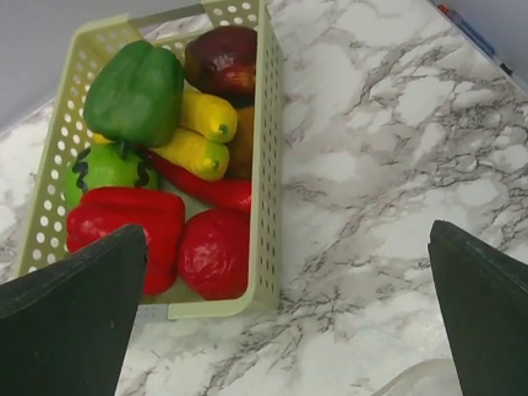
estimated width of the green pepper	73 mm
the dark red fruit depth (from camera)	436 mm
